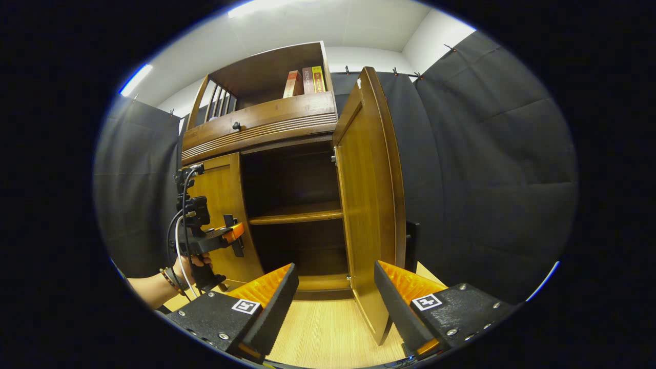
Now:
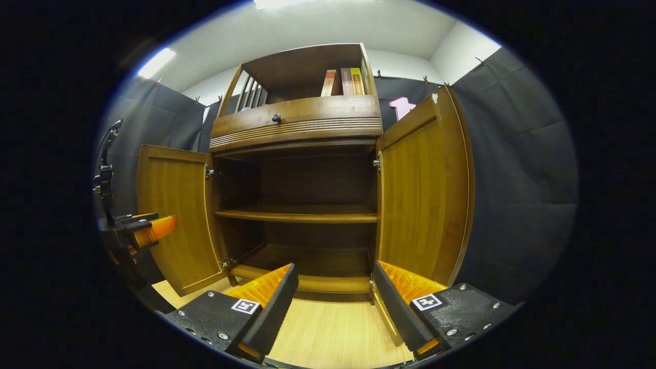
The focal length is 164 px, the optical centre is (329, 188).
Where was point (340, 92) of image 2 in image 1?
[301, 92]
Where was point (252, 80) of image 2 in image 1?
[220, 88]
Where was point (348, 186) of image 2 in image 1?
[320, 184]
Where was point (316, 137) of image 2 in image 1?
[274, 140]
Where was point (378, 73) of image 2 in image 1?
[346, 69]
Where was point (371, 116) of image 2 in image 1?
[326, 112]
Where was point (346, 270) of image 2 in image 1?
[326, 267]
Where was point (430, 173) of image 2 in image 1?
[365, 163]
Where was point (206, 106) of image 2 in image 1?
[181, 118]
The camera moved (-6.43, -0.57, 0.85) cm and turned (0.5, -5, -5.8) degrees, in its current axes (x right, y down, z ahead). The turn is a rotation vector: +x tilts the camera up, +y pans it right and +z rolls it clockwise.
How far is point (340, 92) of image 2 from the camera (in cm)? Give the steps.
Same point in image 1: (301, 92)
Lens distortion: too large to triangulate
Depth ≈ 62.9 cm
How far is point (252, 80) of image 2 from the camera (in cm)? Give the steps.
Same point in image 1: (220, 88)
Lens distortion: too large to triangulate
Depth ≈ 65.9 cm
